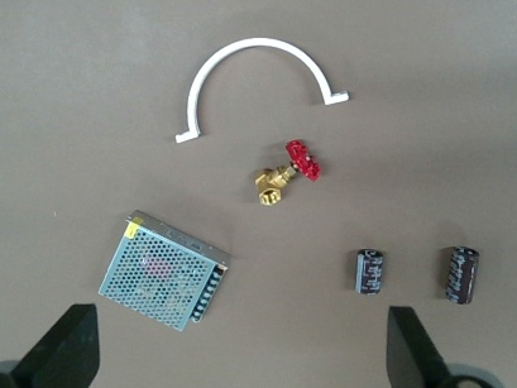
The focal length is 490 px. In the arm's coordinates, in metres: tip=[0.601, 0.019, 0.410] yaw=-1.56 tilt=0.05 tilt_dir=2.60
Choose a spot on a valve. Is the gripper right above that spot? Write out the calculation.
Valve: pixel (271, 181)
Where the gripper would land: (273, 155)
Error right in the image ≈ -0.002 m
Error up in the image ≈ -0.026 m
Image right, in the arm's axes = (cos(yaw), sin(yaw)) = (cos(-1.56), sin(-1.56)) = (0.011, -1.000)
Image up, in the arm's axes = (-sin(yaw), cos(yaw)) = (1.000, 0.011)
Move = error right · image right + error up · image up = -0.002 · (0.011, -1.000) + (-0.026) · (1.000, 0.011) = (-0.026, 0.002) m
New position = tip + move = (0.601, 0.019) + (-0.026, 0.002) = (0.575, 0.021) m
Length of the move = √((-0.026)² + 0.002²) = 0.026 m
Lined up (within 0.02 m)? 0.026 ≥ 0.02, so no
